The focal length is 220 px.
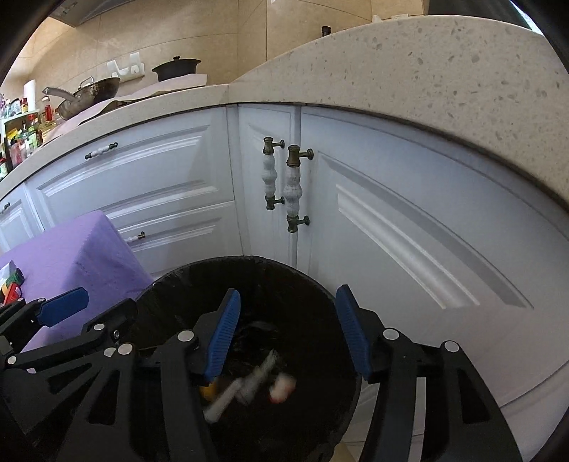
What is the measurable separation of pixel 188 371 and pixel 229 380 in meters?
0.299

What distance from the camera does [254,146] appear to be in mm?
456

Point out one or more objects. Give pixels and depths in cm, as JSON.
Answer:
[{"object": "blurred white bottle", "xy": [283, 387], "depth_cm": 27.6}]

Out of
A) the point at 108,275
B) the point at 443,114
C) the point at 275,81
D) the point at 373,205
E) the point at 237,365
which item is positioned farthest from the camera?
the point at 237,365

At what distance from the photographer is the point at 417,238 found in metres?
0.135

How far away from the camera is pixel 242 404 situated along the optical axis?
0.255m

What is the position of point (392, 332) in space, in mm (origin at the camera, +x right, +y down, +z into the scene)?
(43, 38, 75)

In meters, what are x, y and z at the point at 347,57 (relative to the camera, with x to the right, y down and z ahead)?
(0.038, -0.114, 0.098)

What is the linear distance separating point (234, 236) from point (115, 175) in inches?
18.66

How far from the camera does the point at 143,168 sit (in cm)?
51.2

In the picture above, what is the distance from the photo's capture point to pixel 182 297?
26.2 centimetres

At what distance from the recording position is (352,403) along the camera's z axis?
143 mm

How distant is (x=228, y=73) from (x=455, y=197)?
1182 mm

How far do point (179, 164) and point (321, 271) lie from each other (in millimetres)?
520

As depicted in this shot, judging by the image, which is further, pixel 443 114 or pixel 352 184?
pixel 352 184

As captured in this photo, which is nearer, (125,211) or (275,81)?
(275,81)

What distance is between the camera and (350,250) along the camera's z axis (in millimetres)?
217

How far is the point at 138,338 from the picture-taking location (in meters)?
0.198
